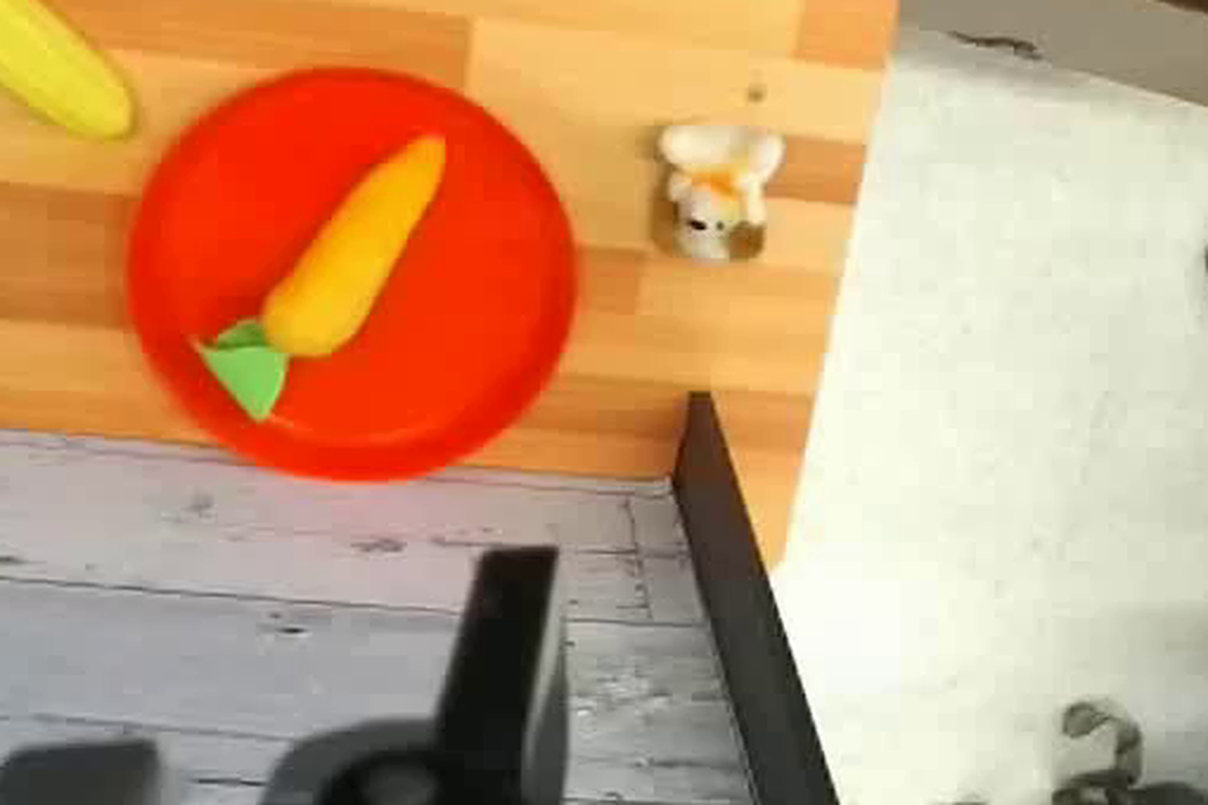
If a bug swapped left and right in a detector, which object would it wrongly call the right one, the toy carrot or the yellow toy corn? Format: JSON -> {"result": "the yellow toy corn"}
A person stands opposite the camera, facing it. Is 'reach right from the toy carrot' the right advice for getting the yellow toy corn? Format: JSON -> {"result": "yes"}
